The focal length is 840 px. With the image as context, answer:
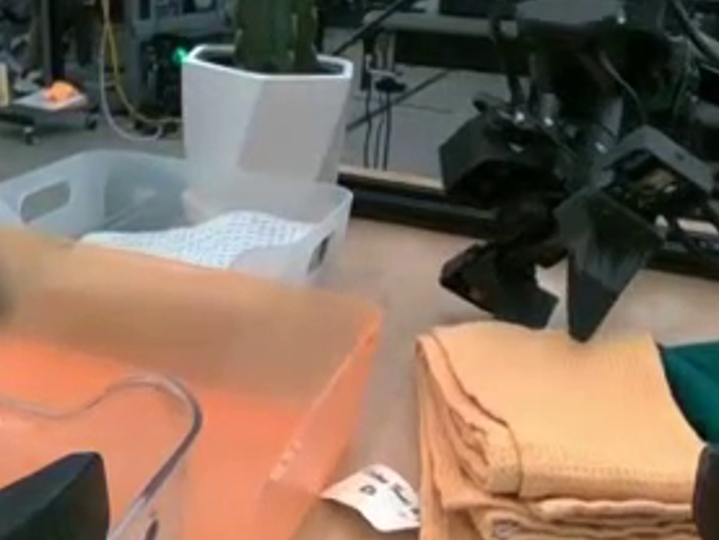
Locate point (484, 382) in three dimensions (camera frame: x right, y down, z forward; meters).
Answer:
(0.058, 0.053, 0.392)

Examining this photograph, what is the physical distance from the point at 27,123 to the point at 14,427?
11.864 ft

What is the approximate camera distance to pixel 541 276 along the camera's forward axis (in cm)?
57.3

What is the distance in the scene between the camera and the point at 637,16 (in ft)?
1.647

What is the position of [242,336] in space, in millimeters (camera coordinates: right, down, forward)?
(-62, 36, 444)

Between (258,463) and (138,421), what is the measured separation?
16.1 centimetres

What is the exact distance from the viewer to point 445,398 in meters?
0.391

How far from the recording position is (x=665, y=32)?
0.513 meters

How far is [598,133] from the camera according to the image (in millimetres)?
503

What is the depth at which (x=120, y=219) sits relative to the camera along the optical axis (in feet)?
2.111

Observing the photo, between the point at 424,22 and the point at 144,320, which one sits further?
the point at 424,22

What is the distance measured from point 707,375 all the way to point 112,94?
3.656 m

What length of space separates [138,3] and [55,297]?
11.692 ft

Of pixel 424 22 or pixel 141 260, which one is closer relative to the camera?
pixel 141 260

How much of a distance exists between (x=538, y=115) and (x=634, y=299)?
222mm

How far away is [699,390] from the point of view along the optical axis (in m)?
0.493

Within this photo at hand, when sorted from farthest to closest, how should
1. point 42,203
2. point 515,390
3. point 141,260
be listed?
1. point 42,203
2. point 141,260
3. point 515,390

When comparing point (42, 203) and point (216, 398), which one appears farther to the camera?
point (42, 203)

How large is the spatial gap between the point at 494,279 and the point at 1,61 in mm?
3809

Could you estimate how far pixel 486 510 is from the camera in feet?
1.141

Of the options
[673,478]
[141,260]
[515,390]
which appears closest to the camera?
[673,478]

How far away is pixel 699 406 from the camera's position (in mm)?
485

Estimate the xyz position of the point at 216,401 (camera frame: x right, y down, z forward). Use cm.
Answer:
(-7.7, 7.1, 44.6)
